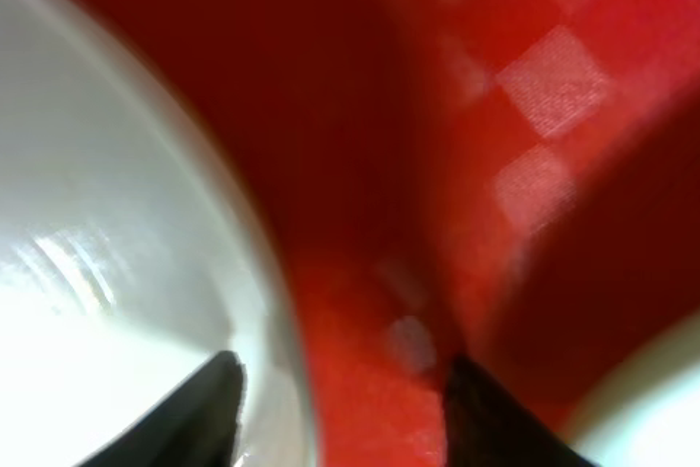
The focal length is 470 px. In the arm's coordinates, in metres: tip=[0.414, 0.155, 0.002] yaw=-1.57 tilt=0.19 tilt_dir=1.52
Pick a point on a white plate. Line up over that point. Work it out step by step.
White plate: pixel (76, 265)
Where the gripper would land: (344, 355)
Offset right in the image ≈ -0.058 m
Offset up in the image ≈ 0.018 m
Image right, in the arm's axes = (cos(yaw), sin(yaw)) = (cos(-1.57), sin(-1.57)) = (0.001, -1.000)
Image up, in the arm's axes = (-sin(yaw), cos(yaw)) = (1.000, 0.001)
Move = offset right × image right + offset up × image up = -0.058 × (0.001, -1.000) + 0.018 × (1.000, 0.001) = (0.018, 0.058) m
Goal = tip + move = (0.414, 0.155) + (0.018, 0.058) = (0.432, 0.213) m
Length of the move = √(0.018² + 0.058²) = 0.061 m
Lined up to begin with (within 0.02 m)? 0.061 ≥ 0.02, so no
